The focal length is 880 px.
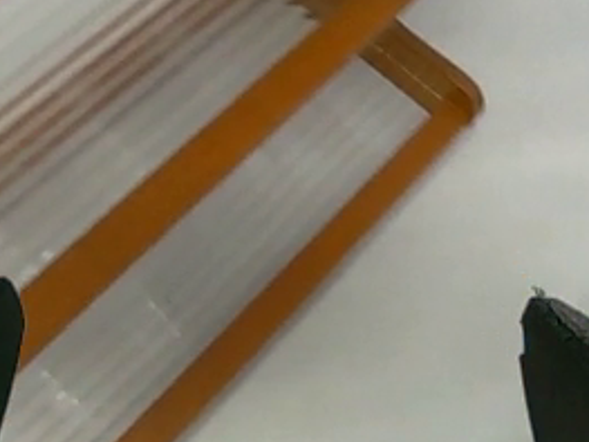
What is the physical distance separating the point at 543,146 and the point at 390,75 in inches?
4.23

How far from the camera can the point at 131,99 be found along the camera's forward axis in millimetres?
525

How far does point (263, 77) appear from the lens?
14.19 inches

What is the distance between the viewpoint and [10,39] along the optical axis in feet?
1.715

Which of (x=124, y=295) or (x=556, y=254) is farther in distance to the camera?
(x=556, y=254)

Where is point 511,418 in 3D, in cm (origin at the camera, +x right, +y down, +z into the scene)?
(11.9, 10.8, 48.1)

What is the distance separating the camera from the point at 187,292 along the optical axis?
19.02 inches

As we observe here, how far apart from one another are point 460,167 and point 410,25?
10.7 centimetres

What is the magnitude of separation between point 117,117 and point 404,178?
6.79 inches

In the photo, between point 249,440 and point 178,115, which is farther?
point 178,115

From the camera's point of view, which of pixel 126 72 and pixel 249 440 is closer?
pixel 249 440

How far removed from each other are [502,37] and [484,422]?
26.1 centimetres

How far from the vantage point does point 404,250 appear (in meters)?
0.513

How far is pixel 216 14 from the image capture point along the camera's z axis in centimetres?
55.9

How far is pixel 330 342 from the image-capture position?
0.484 m

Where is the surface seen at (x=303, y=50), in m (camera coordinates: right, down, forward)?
(0.004, -0.072, 0.369)

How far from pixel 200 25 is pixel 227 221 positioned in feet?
0.440

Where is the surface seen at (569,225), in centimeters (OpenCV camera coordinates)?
(16.9, 0.3, 53.6)

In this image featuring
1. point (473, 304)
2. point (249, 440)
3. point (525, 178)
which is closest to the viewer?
point (249, 440)

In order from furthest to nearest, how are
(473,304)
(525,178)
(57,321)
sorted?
(525,178)
(473,304)
(57,321)

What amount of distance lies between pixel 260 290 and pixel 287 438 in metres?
0.082

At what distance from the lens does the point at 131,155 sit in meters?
0.510

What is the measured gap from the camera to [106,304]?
1.554 ft
